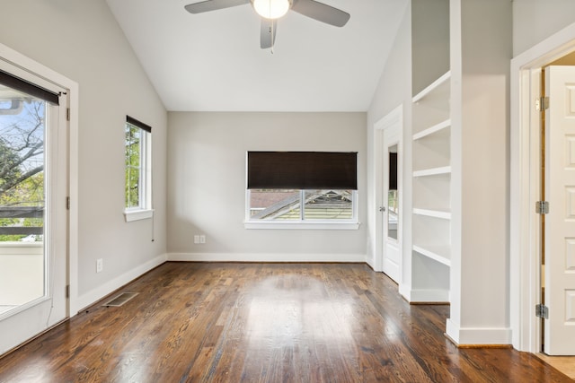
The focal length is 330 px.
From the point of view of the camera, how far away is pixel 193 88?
459cm

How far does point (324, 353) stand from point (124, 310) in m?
1.90

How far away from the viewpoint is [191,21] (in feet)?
11.8

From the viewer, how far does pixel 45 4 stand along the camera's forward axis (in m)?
2.53

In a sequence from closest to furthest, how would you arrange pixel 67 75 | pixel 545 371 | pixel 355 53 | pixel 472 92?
1. pixel 545 371
2. pixel 472 92
3. pixel 67 75
4. pixel 355 53

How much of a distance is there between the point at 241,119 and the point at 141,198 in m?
1.86

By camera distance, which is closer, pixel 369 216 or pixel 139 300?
pixel 139 300

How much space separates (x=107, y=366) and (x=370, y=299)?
2.39 meters

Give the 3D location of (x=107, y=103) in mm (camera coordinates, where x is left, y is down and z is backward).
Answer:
(1865, -911, -3410)

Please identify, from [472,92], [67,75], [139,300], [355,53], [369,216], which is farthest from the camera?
[369,216]

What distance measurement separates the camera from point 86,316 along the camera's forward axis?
2.86 metres

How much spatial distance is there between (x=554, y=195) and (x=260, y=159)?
3.66m

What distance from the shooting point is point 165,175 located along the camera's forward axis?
16.6ft

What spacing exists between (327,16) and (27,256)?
9.35 ft

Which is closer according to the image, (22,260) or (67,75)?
(22,260)

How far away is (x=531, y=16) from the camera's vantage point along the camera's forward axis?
217cm

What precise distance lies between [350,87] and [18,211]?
154 inches

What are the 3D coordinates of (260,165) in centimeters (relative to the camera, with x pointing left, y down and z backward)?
(42, -40, -506)

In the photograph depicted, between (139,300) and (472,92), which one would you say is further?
(139,300)

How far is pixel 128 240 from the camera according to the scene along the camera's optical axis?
3.89m

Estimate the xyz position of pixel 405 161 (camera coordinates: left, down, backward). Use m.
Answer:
(-1.23, -0.32, -3.43)

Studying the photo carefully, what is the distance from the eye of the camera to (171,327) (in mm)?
2621

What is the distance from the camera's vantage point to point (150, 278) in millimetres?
4109
